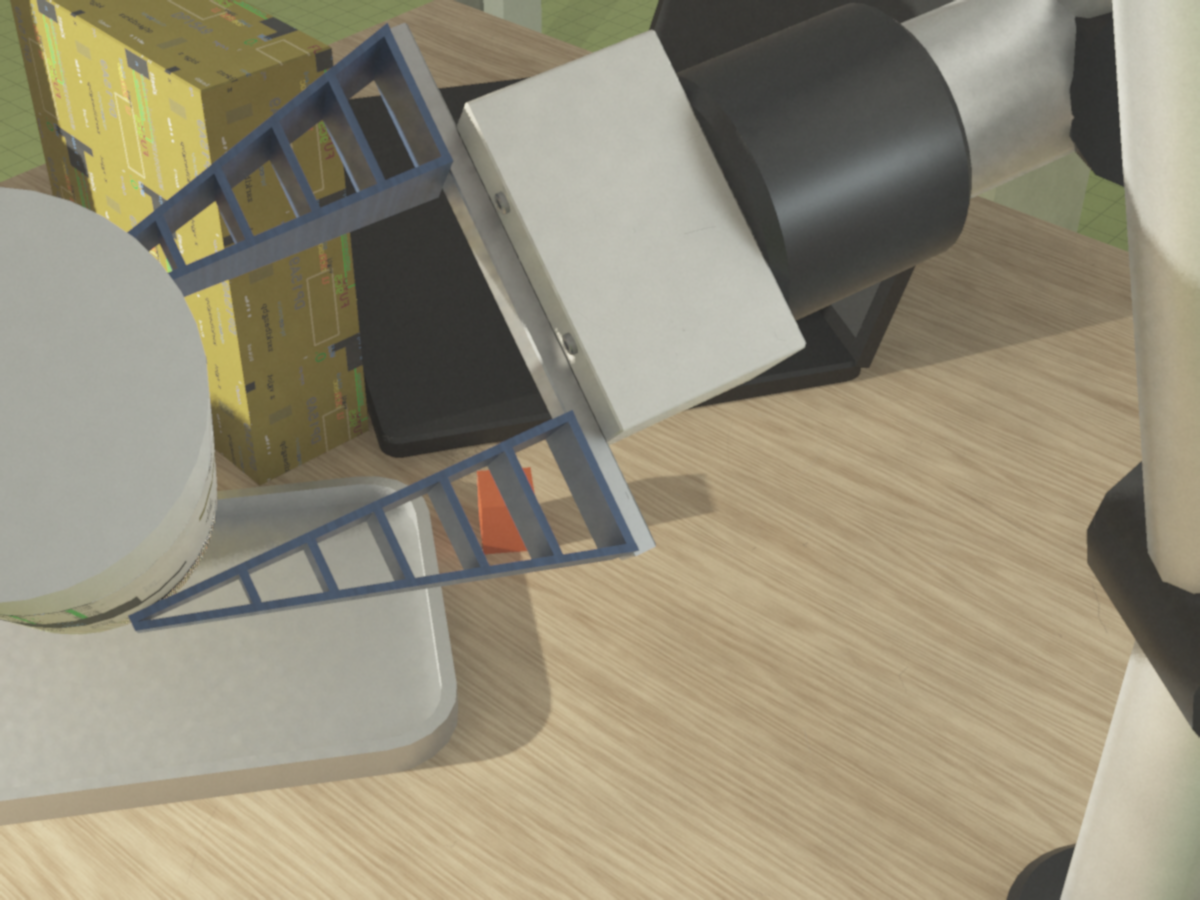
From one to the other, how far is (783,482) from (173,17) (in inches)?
13.16

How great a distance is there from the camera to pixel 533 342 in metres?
0.366

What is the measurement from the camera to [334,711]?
0.642 meters

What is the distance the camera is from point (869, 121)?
14.29 inches

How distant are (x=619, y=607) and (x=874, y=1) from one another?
0.343m

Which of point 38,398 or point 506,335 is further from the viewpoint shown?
point 506,335

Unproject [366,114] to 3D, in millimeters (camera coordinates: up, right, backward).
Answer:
(207, -144, -1025)

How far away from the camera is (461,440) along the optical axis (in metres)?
0.774

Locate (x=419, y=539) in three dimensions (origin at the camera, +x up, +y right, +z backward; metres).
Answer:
(-0.038, -0.077, -0.710)

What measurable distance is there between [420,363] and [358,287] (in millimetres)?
79

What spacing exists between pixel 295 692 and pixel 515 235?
33.5 cm

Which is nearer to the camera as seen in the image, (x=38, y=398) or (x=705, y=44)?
(x=38, y=398)

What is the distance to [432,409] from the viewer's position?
783 millimetres

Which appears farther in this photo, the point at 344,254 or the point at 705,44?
the point at 705,44

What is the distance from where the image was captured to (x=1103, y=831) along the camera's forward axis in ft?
1.596

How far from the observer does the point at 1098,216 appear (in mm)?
2369

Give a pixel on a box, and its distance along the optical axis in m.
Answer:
(156, 131), 0.678 m

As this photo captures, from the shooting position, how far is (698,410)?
2.639ft
